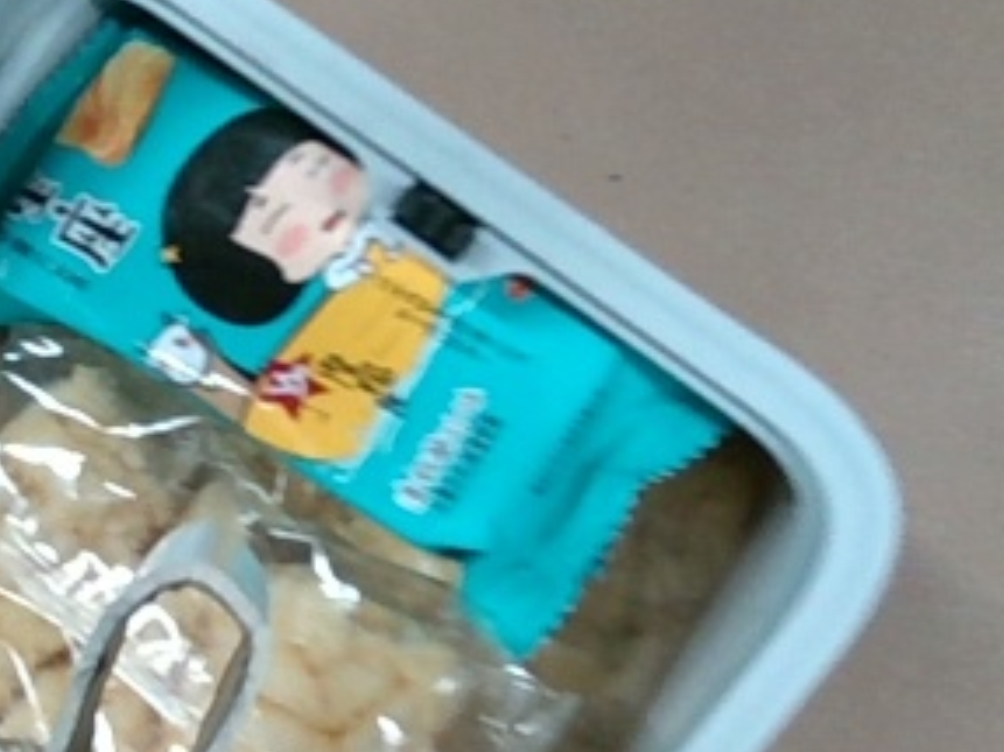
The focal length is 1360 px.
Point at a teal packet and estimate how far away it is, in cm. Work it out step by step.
Position in the image: (152, 208)
Edges: (8, 131), (624, 518)
Apparent size = √((624 − 8)² + (518 − 131)²) = 727 px
True size ≈ 10.7 cm
Distance = focal length × true size / apparent size = 1360 × 10.7 / 727 = 20.0 cm
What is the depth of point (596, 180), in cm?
28.8
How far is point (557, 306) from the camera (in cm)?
19.0
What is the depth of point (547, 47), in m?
0.287
